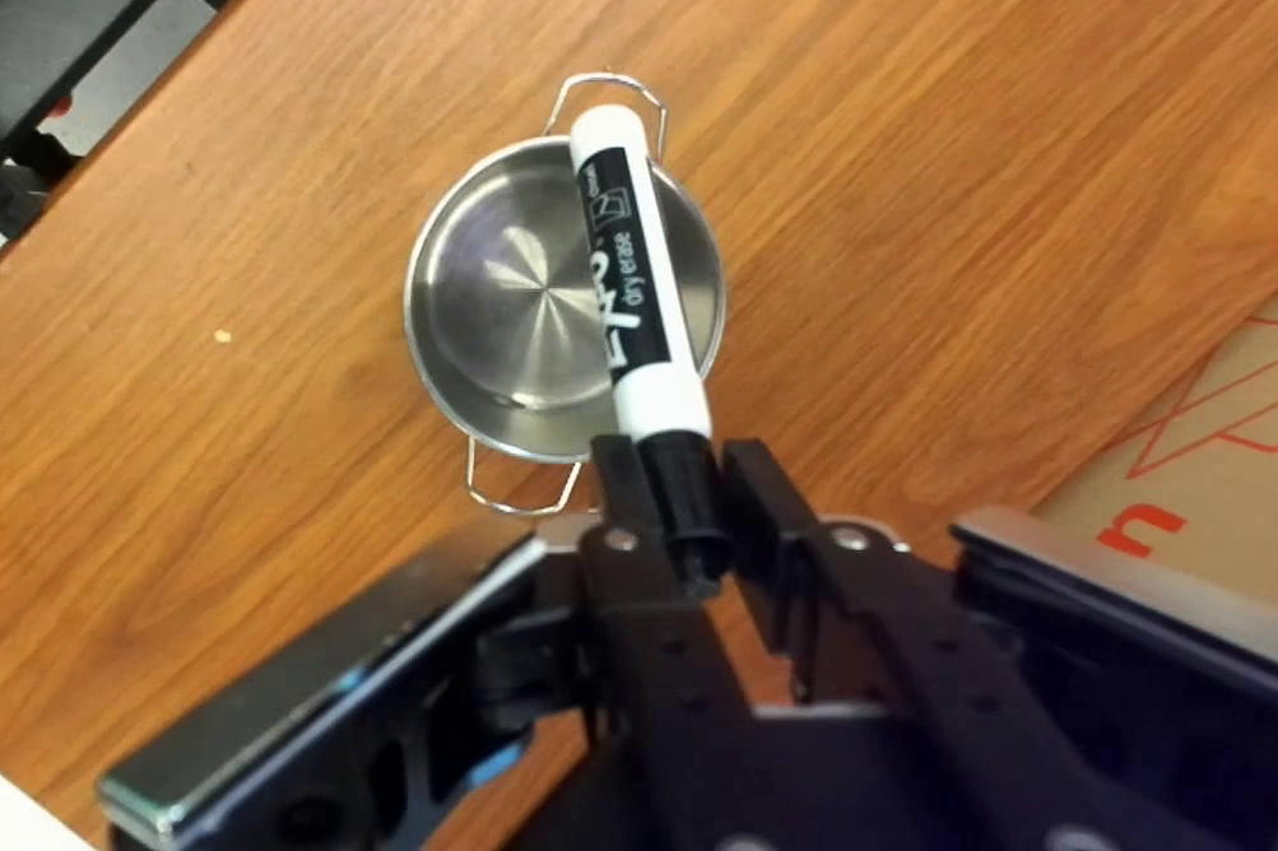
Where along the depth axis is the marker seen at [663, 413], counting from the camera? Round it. 17 cm from the camera.
